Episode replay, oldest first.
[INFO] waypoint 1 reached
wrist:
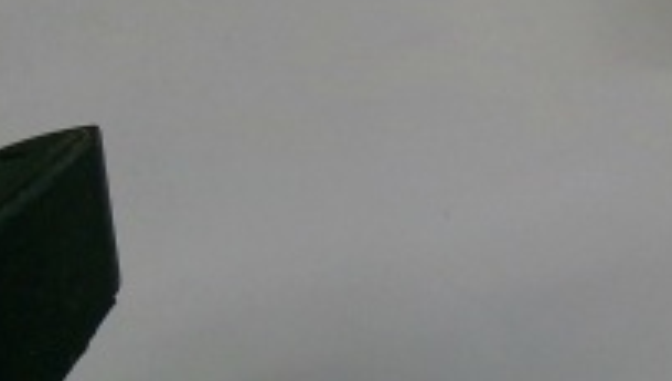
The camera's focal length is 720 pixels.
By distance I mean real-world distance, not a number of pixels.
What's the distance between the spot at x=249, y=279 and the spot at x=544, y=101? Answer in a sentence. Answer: The segment joining the spot at x=249, y=279 and the spot at x=544, y=101 has a length of 4.6 inches.
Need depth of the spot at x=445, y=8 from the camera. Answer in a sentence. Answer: Relative to the camera, the spot at x=445, y=8 sits at a depth of 10.7 inches.
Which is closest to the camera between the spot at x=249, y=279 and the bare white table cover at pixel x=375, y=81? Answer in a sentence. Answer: Comparing the spot at x=249, y=279 with the bare white table cover at pixel x=375, y=81, the nearer to the camera is the spot at x=249, y=279.
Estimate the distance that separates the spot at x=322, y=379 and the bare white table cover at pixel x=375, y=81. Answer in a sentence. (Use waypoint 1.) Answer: The spot at x=322, y=379 and the bare white table cover at pixel x=375, y=81 are 4.2 inches apart.
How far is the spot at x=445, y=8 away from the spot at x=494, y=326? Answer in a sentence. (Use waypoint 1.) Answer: Between the spot at x=445, y=8 and the spot at x=494, y=326, the distance is 5.3 inches.
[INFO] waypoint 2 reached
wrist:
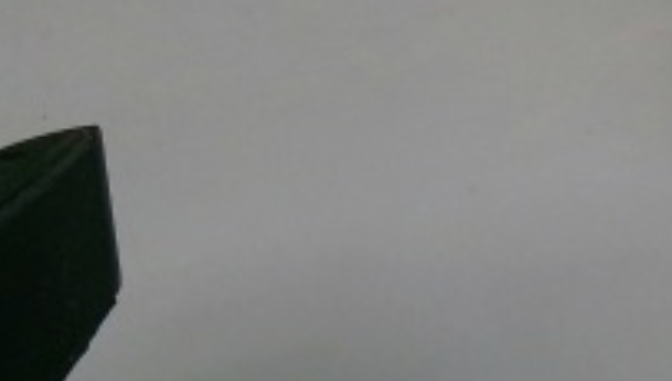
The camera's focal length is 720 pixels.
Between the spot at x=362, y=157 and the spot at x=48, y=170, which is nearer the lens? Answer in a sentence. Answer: Between the spot at x=48, y=170 and the spot at x=362, y=157, the lens is nearest to the spot at x=48, y=170.
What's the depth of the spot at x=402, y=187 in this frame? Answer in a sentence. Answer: The depth of the spot at x=402, y=187 is 8.3 inches.
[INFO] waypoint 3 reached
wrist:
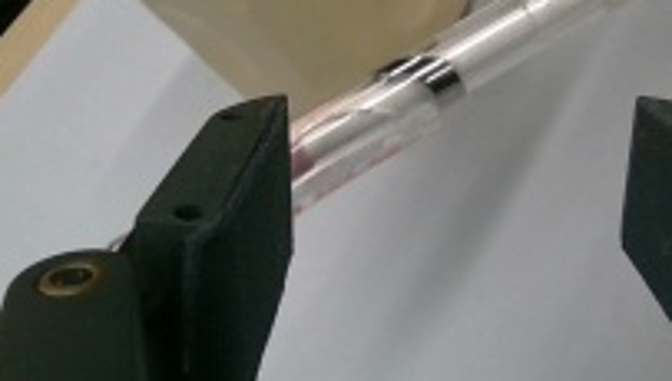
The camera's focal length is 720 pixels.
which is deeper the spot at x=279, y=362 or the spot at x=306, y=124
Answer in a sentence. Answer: Looking at the spot at x=279, y=362 and the spot at x=306, y=124, the one further back is the spot at x=279, y=362.
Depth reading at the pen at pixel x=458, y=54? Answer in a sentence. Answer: Judging by eye, the pen at pixel x=458, y=54 is 4.7 inches from the camera.
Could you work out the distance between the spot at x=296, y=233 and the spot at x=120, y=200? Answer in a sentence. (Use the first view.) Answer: The straight-line distance between the spot at x=296, y=233 and the spot at x=120, y=200 is 2.0 inches.
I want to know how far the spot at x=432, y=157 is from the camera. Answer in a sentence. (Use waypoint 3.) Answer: Seen from the camera, the spot at x=432, y=157 lies at a depth of 9.3 inches.
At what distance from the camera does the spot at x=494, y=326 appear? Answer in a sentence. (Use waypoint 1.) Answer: The distance between the lens and the spot at x=494, y=326 is 7.5 inches.
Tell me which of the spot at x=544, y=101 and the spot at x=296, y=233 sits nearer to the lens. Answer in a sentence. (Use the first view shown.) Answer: Comparing the spot at x=544, y=101 with the spot at x=296, y=233, the nearer to the camera is the spot at x=296, y=233.
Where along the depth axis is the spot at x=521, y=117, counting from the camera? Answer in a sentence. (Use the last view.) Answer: Measured from the camera, the spot at x=521, y=117 is 8.9 inches away.
